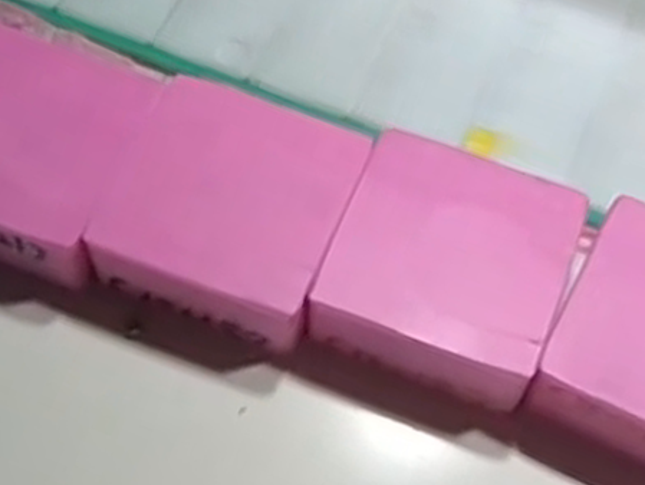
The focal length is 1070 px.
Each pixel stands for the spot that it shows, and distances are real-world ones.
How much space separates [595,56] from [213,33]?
13.6 cm

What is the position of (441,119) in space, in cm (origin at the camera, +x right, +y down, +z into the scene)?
(4.1, -4.3, 37.3)

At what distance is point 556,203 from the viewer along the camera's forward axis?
1.067 ft

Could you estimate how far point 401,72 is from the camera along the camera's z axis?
14.99 inches

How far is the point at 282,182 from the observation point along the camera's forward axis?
323mm

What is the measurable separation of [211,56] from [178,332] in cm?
10.4

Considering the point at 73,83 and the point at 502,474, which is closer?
the point at 73,83

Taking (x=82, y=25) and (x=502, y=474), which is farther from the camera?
(x=502, y=474)

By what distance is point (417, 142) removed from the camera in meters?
0.335

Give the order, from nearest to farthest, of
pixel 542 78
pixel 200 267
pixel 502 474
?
1. pixel 200 267
2. pixel 542 78
3. pixel 502 474

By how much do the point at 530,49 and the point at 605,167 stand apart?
55mm

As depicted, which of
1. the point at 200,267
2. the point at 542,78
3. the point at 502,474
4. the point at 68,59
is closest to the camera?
the point at 200,267

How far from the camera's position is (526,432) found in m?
0.319

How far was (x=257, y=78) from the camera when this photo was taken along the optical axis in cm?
37.7

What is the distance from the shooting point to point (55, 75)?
0.340 metres

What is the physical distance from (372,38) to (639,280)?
5.32 inches

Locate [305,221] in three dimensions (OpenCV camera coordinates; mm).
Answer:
(-5, -6, 317)

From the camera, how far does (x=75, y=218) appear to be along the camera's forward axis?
0.316m

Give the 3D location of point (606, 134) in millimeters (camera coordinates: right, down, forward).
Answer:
(98, -37, 367)

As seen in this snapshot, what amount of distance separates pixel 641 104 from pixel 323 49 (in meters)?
0.113

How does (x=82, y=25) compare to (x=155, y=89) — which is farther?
(x=82, y=25)

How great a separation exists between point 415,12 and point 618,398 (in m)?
0.167

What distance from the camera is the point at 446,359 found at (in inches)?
12.04
